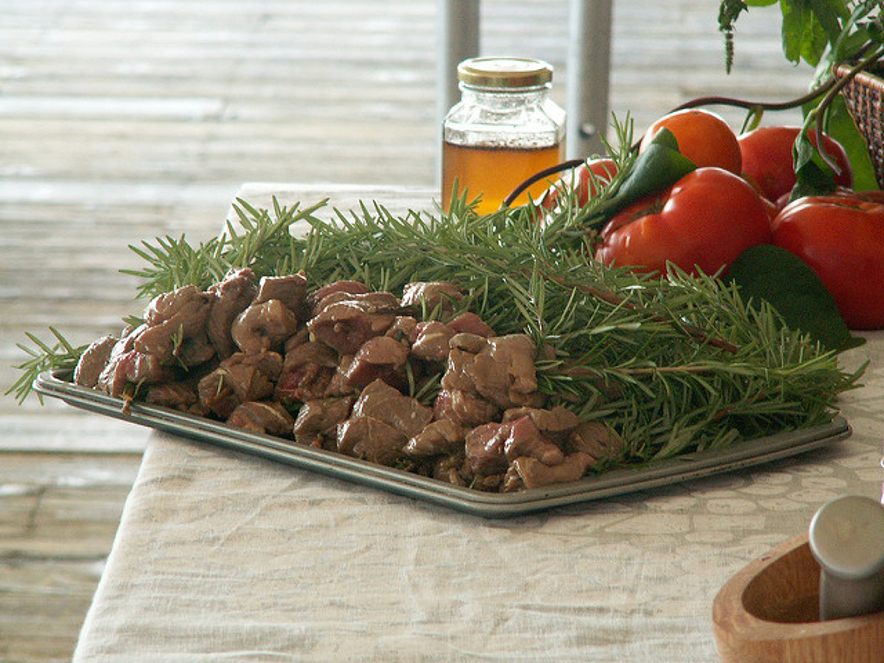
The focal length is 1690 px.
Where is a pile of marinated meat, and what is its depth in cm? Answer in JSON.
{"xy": [352, 377], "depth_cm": 81.6}
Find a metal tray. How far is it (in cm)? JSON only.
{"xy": [438, 488], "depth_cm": 77.2}
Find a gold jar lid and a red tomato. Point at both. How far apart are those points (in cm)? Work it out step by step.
Gold jar lid: pixel (504, 72), depth ≈ 112.6 cm
Red tomato: pixel (688, 225), depth ≈ 98.3 cm
Offset across the image ≈ 15.0 cm
Depth offset = 112.6 − 98.3 = 14.3 cm
Straight-line distance = √(offset across the image² + depth offset²) = √(15.0² + 14.3²) = 20.7 cm
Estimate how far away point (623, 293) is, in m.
0.85
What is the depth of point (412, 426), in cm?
79.3
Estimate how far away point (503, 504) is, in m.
0.76
